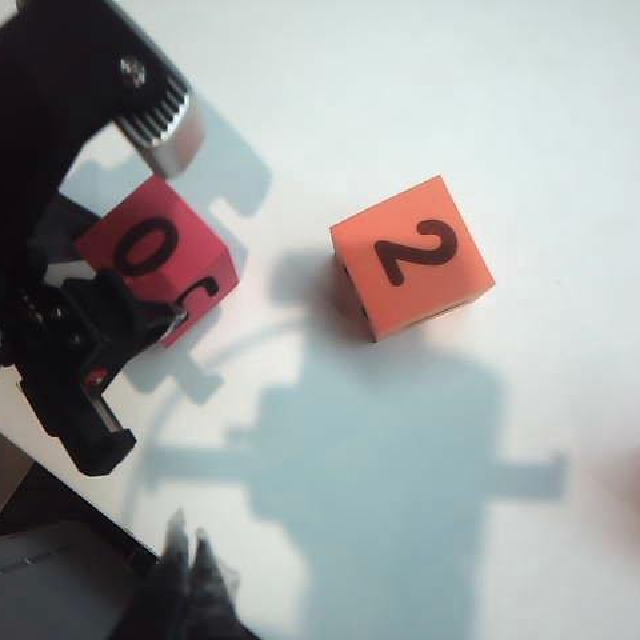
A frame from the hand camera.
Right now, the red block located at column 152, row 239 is 194 mm from the gripper tips.
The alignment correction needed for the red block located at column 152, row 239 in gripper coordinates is 38 mm left and 30 mm down.
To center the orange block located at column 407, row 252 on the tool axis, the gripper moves 72 mm right and 27 mm down.
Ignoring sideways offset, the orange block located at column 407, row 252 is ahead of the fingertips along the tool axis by 169 mm.
